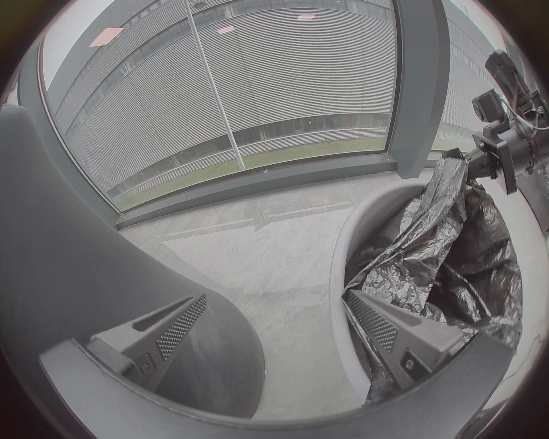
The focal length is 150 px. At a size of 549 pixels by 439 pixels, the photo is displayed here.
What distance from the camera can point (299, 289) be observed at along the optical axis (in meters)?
0.30

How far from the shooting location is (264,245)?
38.9 cm

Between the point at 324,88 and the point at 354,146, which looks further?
the point at 354,146

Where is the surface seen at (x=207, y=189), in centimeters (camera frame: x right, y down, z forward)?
(-25.5, -11.9, 52.8)

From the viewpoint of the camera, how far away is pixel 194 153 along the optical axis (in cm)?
47.3

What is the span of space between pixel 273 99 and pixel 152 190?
625 millimetres

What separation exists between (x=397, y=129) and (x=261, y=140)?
0.50m

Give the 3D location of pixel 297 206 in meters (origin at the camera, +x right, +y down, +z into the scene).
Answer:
(0.069, -0.044, 0.451)

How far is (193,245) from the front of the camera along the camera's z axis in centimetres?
43.2

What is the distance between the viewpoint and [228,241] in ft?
1.36

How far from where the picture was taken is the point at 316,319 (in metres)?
0.26

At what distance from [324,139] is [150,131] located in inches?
24.54

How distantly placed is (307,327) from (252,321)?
0.372 ft

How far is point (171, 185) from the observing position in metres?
0.55

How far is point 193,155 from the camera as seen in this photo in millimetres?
475

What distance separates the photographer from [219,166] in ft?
1.72

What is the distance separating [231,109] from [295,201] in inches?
14.03

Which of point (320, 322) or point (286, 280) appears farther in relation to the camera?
point (286, 280)

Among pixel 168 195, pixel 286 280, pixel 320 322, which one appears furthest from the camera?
pixel 168 195

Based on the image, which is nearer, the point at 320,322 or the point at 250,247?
the point at 320,322

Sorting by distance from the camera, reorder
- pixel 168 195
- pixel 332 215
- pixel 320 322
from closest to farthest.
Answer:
pixel 320 322 < pixel 332 215 < pixel 168 195

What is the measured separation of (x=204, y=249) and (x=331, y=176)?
0.48 meters

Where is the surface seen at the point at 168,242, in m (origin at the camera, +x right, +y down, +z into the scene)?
(-0.379, 0.078, 0.458)
